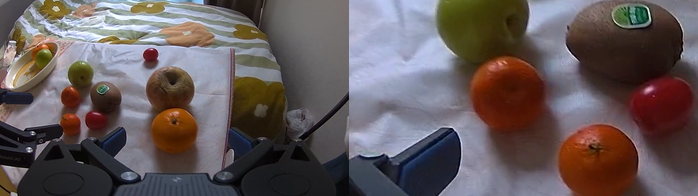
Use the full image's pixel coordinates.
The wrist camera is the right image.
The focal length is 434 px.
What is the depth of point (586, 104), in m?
0.234
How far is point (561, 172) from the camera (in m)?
0.189
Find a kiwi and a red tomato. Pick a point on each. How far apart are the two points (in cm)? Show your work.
Kiwi: pixel (624, 39), depth ≈ 22.5 cm
Red tomato: pixel (660, 104), depth ≈ 21.0 cm
Difference in the image plane ≈ 3.6 cm
Depth difference = 22.5 - 21.0 = 1.5 cm
Total distance = √(difference in the image plane² + depth difference²) = √(3.6² + 1.5²) = 3.9 cm
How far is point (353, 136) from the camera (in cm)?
21.8
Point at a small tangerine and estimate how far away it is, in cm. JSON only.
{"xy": [598, 161], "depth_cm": 18.2}
